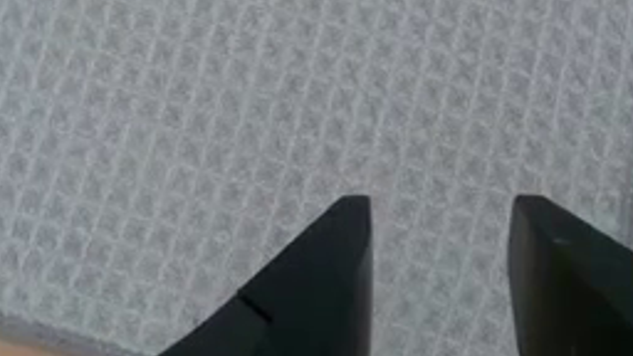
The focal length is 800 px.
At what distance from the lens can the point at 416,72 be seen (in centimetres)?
19.6

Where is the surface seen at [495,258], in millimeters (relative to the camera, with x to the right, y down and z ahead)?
(42, 19, 190)

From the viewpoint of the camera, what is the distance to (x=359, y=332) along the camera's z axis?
93 mm

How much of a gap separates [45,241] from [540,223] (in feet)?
0.460

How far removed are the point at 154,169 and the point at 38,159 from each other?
30 millimetres

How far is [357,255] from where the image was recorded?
89 millimetres

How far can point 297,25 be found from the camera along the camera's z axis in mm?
200

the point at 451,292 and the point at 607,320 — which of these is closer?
the point at 607,320

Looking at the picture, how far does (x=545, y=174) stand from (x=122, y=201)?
0.103 meters

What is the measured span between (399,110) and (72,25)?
86mm

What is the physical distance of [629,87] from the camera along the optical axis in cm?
19.1

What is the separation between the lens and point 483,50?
0.195m

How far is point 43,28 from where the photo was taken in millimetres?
207

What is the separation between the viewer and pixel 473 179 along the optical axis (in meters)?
0.192

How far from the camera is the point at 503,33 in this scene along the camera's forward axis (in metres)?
0.195

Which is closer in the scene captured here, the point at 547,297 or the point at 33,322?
the point at 547,297

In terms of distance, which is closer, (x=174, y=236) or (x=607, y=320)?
(x=607, y=320)

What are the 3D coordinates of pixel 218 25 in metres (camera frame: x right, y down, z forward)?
(-0.025, -0.039, 0.202)

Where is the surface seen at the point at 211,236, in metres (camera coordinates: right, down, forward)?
(-0.025, 0.014, 0.197)

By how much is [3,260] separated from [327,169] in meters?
0.082

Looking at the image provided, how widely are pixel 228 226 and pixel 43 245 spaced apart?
0.150 ft
